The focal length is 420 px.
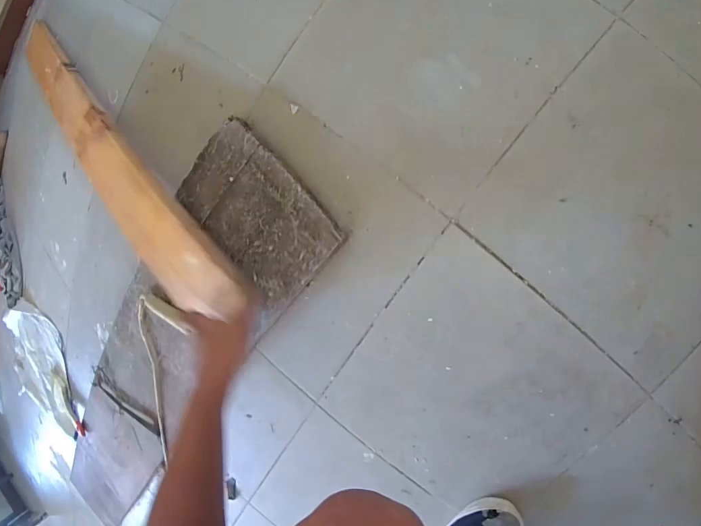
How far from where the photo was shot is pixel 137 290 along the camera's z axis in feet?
2.051

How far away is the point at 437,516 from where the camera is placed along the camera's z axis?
1.612 ft

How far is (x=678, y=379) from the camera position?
0.333 metres

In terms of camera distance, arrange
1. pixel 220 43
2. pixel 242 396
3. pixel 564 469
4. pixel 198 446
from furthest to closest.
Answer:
1. pixel 242 396
2. pixel 220 43
3. pixel 564 469
4. pixel 198 446

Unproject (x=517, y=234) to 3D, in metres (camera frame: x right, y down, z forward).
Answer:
(0.168, -0.031, 0.399)

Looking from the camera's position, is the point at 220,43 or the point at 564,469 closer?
the point at 564,469

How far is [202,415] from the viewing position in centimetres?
34.1

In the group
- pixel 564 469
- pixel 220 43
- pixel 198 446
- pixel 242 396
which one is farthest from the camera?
pixel 242 396

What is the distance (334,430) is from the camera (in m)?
0.532

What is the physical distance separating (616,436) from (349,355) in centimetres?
33.9

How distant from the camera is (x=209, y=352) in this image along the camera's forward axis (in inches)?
15.47

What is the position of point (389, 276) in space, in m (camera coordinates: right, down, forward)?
(0.043, 0.015, 0.464)

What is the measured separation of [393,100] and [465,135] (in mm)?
92

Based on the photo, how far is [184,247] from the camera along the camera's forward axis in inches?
19.40

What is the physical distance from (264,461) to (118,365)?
1.150 feet

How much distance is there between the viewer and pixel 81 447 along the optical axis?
0.881 meters

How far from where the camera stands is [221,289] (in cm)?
47.8

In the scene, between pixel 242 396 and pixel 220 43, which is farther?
pixel 242 396

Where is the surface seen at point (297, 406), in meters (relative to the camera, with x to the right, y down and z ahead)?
(-0.078, 0.196, 0.550)

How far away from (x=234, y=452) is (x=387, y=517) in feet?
1.661

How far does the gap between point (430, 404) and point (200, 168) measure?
0.428m

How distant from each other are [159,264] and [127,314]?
204 millimetres
